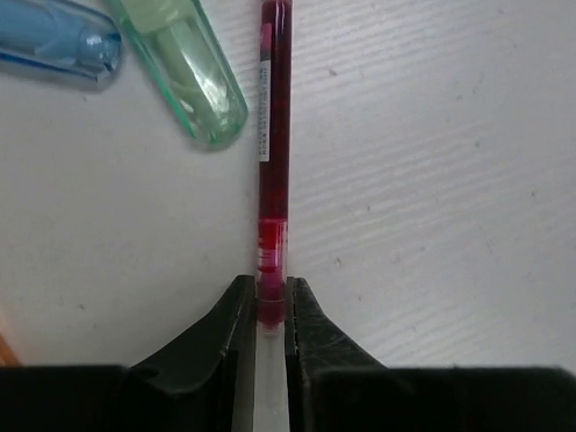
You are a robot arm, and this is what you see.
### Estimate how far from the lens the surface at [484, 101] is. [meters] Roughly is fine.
~0.16 m

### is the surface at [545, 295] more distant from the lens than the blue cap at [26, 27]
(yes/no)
yes

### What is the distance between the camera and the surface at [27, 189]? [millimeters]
~144 mm

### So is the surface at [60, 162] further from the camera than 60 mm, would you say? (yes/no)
yes

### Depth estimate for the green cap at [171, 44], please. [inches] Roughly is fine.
~5 in

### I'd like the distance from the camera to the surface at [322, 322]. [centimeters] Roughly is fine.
~10 cm

